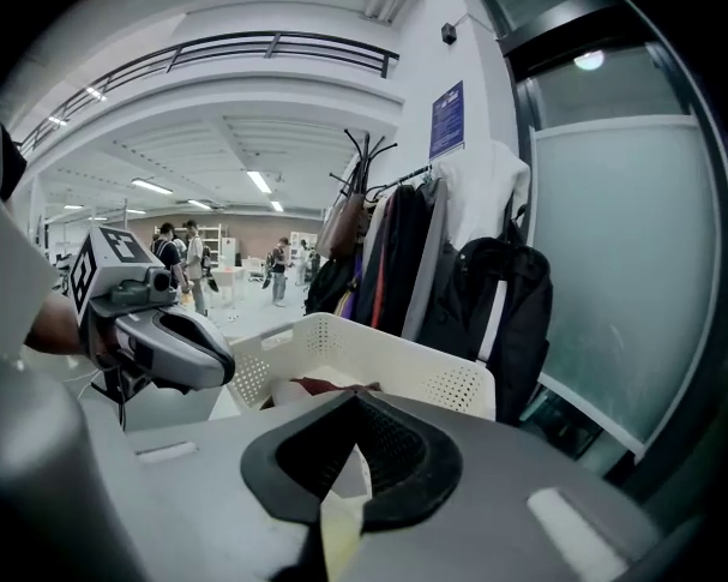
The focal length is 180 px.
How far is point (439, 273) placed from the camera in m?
0.561

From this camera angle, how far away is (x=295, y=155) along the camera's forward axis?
8.207 ft

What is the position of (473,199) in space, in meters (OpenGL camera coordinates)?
(0.366, 0.308, -0.529)

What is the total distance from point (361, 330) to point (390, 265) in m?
0.420

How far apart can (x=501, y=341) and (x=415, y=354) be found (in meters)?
0.223

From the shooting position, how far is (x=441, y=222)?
21.38 inches

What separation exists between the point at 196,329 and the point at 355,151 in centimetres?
311.5

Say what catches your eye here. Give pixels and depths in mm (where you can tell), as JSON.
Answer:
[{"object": "white basket", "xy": [369, 348], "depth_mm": 356}, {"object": "yellow-green towel", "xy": [340, 516]}]

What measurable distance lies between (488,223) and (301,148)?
3.021 metres

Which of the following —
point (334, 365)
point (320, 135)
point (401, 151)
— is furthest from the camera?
point (320, 135)

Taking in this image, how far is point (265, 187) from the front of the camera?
3211mm

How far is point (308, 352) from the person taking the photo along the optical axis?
0.392m

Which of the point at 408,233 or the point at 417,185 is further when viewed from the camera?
the point at 417,185

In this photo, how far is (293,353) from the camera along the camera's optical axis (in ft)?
1.167

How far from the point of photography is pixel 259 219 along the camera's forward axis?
4624mm

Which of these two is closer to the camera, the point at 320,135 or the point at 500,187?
the point at 500,187

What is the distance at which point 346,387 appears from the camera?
1.179 ft

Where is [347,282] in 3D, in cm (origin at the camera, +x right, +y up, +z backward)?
(-7.8, 3.9, -83.7)
